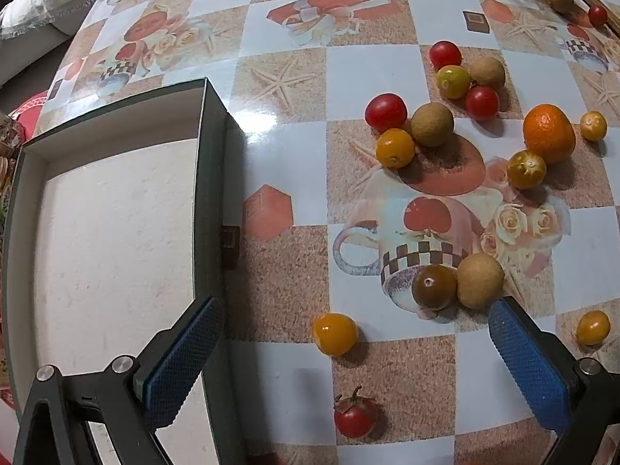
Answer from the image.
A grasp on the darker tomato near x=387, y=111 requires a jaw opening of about 2.5 centimeters.
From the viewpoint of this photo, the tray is 17.2 centimeters away.
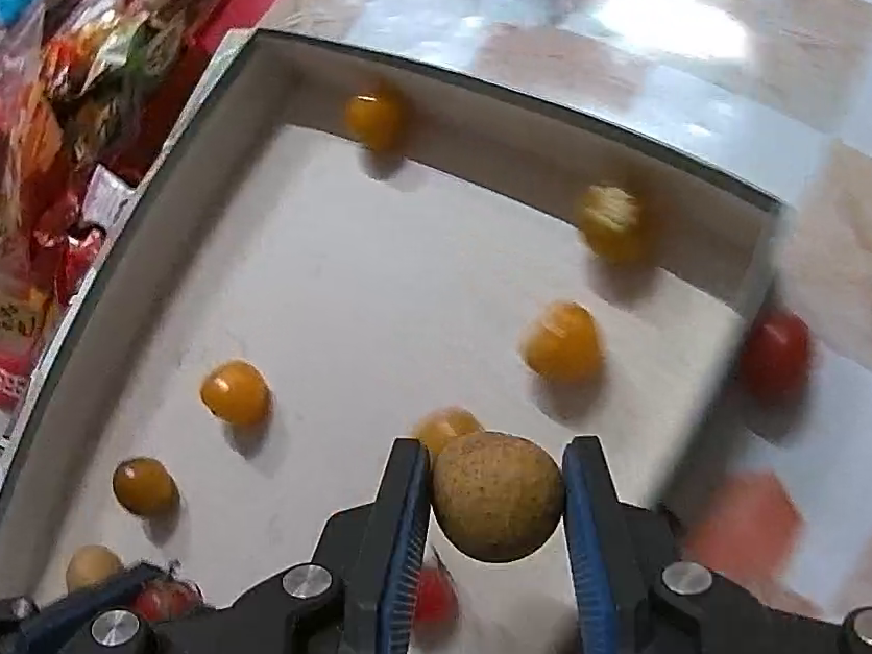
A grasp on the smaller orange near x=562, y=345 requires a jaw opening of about 2.2 centimeters.
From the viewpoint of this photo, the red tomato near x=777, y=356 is 15.5 centimeters away.
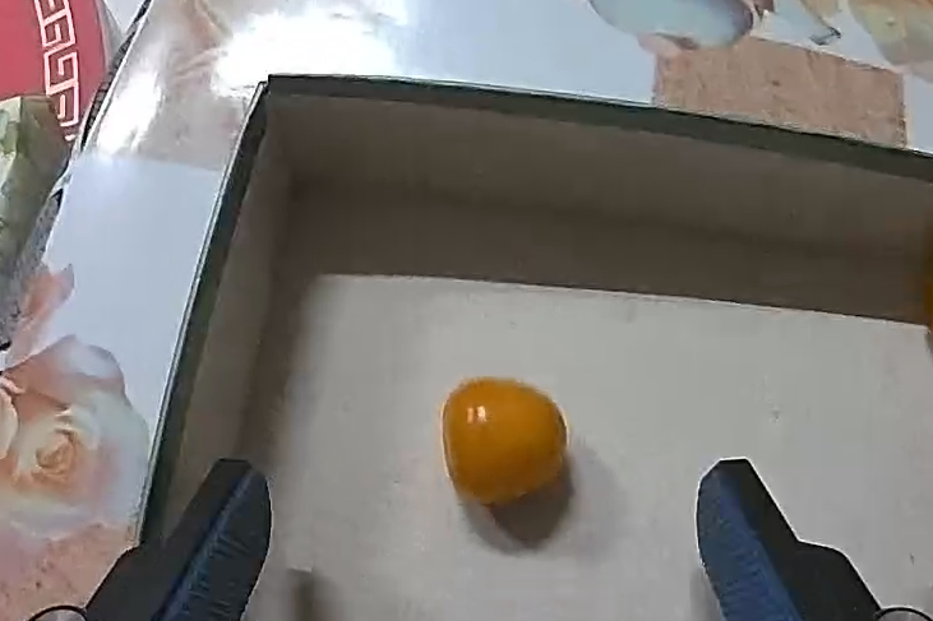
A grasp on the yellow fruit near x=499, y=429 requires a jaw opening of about 2.1 centimeters.
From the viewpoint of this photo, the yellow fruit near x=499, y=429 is 12.9 centimeters away.
